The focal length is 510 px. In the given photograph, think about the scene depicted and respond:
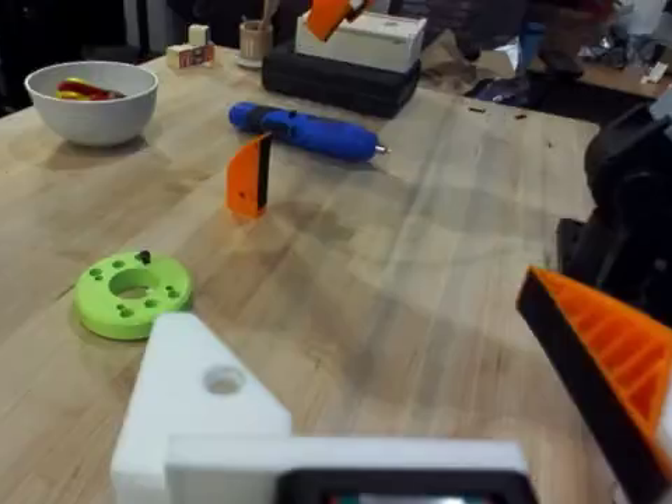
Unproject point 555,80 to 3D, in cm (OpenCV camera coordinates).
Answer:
(58.0, -45.7, 142.8)

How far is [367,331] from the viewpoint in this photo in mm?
411

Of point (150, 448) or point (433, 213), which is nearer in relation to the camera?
point (150, 448)

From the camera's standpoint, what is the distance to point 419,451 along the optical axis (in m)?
0.107

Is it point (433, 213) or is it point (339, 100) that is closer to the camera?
point (433, 213)

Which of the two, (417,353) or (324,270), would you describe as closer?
(417,353)

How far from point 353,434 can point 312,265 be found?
179 mm

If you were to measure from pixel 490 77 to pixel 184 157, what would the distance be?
3.118 feet

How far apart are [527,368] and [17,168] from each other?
1.805 ft

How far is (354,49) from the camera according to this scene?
805 mm

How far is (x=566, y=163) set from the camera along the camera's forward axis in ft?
2.441

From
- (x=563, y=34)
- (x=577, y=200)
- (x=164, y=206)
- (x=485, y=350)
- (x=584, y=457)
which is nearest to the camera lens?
(x=584, y=457)

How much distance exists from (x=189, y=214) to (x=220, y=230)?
43mm

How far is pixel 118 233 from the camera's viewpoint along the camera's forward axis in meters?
0.469

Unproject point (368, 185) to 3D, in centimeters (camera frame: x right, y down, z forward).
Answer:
(3.8, -7.9, 61.5)

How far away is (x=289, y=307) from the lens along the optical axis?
1.374 feet

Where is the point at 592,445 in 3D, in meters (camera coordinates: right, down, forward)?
(0.169, 0.128, 0.354)

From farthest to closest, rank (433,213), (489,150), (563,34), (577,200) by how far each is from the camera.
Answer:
(563,34) > (489,150) > (577,200) > (433,213)

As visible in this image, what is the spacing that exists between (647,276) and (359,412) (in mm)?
261

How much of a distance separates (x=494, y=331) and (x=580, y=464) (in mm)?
119

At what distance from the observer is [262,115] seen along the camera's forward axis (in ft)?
2.200

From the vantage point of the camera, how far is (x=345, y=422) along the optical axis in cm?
33.7

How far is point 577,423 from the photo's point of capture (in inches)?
14.43
